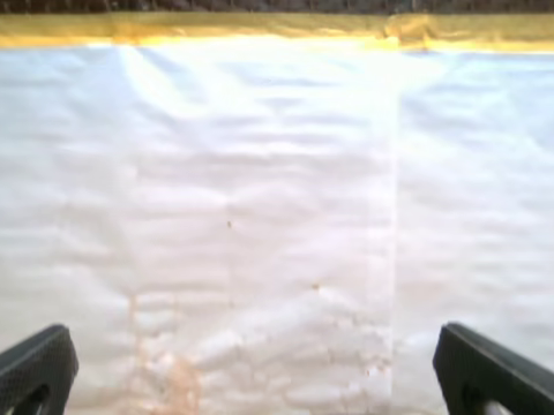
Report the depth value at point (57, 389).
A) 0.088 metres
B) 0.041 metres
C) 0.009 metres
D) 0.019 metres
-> A) 0.088 metres
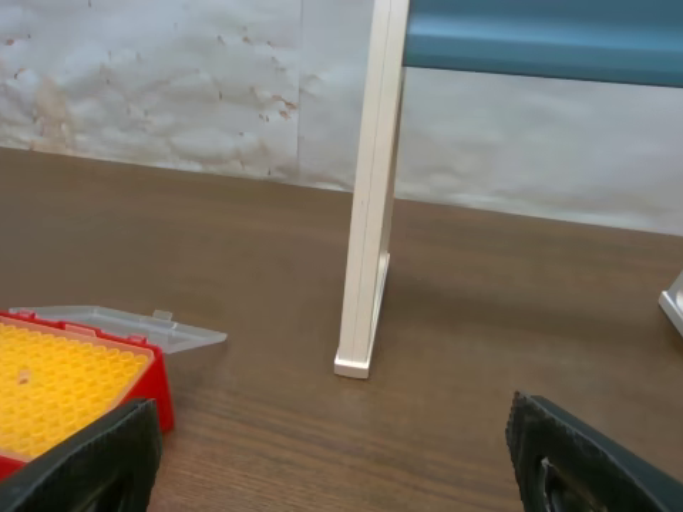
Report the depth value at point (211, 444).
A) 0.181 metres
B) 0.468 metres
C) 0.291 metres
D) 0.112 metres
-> C) 0.291 metres
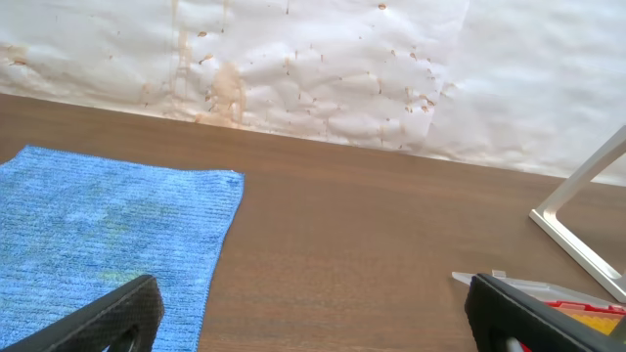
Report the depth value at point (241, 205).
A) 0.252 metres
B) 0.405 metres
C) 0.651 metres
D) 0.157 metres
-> B) 0.405 metres
